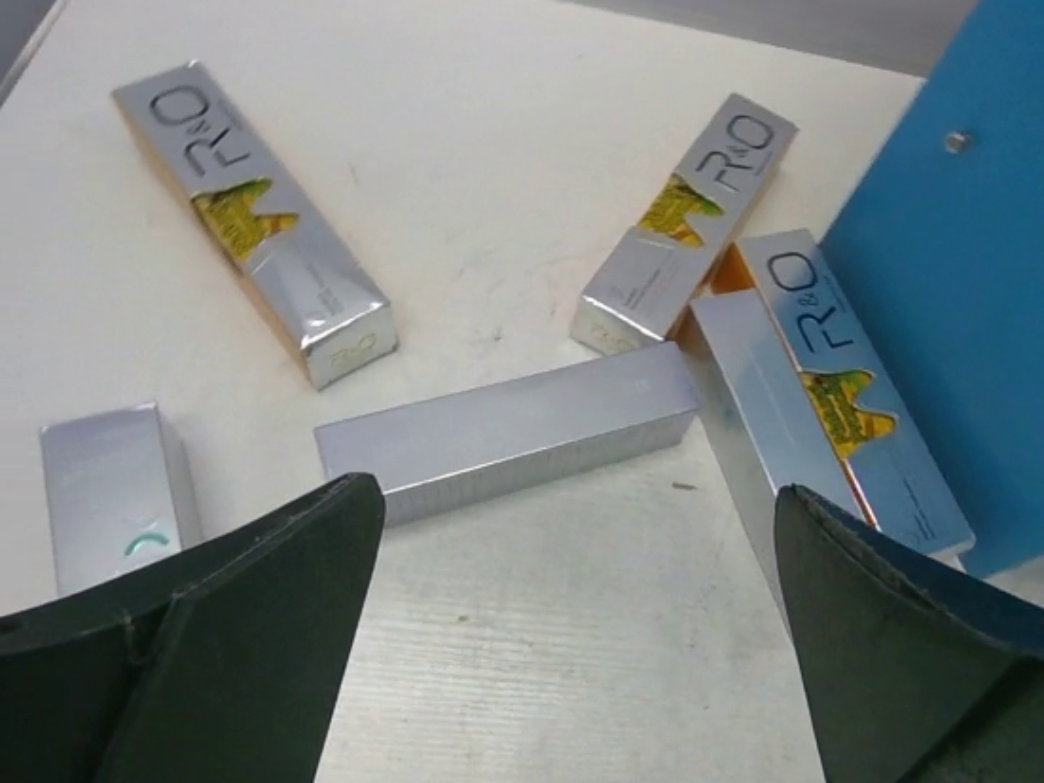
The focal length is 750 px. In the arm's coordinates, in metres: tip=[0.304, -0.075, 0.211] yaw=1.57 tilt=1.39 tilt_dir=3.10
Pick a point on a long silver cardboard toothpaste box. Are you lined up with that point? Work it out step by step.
Long silver cardboard toothpaste box: pixel (118, 480)
Going straight down, the gripper lands at: (511, 667)
Offset right in the image: about -0.161 m
Offset up in the image: about 0.057 m
Image right, in the arm's axes = (cos(yaw), sin(yaw)) = (cos(1.57), sin(1.57)) = (0.001, 1.000)
Image up, in the arm's axes = (-sin(yaw), cos(yaw)) = (-1.000, 0.001)
Move = offset right * image right + offset up * image up = -0.161 * (0.001, 1.000) + 0.057 * (-1.000, 0.001) = (-0.057, -0.161) m
Goal = tip + move = (0.304, -0.075) + (-0.057, -0.161) = (0.247, -0.236) m
Length of the move = sqrt((-0.057)^2 + (-0.161)^2) = 0.171 m
Lined up (within 0.02 m)? 0.171 >= 0.02, so no
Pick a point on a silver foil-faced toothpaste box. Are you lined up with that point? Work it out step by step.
Silver foil-faced toothpaste box: pixel (631, 308)
Going straight down, the gripper lands at: (511, 667)
Offset right in the image: about 0.045 m
Offset up in the image: about 0.162 m
Image right, in the arm's axes = (cos(yaw), sin(yaw)) = (cos(1.57), sin(1.57)) = (0.001, 1.000)
Image up, in the arm's axes = (-sin(yaw), cos(yaw)) = (-1.000, 0.001)
Move = offset right * image right + offset up * image up = 0.045 * (0.001, 1.000) + 0.162 * (-1.000, 0.001) = (-0.162, 0.045) m
Goal = tip + move = (0.304, -0.075) + (-0.162, 0.045) = (0.142, -0.030) m
Length of the move = sqrt((-0.162)^2 + 0.045^2) = 0.168 m
Lined up (within 0.02 m)? 0.168 >= 0.02, so no
